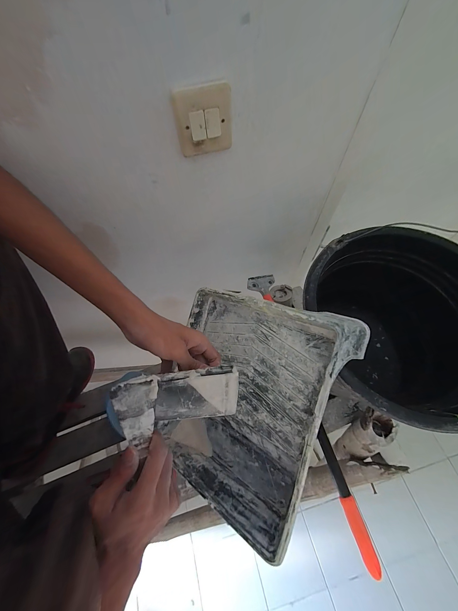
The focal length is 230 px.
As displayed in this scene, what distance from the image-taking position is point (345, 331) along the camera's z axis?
281 millimetres

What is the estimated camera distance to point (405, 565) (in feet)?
3.46

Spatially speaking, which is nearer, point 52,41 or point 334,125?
point 52,41

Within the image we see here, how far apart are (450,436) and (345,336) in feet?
5.72

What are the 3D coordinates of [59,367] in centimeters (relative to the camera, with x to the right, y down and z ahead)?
(-33.2, 12.3, 42.7)

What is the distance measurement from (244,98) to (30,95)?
0.869 feet

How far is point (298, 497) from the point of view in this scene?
0.28 metres

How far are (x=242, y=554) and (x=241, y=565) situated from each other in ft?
0.15

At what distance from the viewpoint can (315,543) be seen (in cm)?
114.8

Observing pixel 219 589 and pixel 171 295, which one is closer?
pixel 171 295

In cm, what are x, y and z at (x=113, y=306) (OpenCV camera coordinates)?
(-14.1, 0.2, 27.0)

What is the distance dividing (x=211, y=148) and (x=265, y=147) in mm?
108

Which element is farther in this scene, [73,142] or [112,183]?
[112,183]

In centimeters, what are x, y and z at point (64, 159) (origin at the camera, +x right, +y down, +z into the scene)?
(-24.4, -21.3, 33.3)

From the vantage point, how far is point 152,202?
0.42 meters

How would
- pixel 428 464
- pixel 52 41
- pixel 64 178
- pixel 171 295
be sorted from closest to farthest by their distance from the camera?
pixel 52 41
pixel 64 178
pixel 171 295
pixel 428 464

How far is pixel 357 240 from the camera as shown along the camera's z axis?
1.376ft

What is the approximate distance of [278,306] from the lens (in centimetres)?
34.0

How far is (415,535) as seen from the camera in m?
1.10

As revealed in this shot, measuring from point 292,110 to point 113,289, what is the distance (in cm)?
39.0

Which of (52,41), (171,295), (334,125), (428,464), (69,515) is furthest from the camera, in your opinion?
(428,464)

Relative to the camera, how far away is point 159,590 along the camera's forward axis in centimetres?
106.2

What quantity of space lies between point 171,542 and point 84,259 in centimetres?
159.2
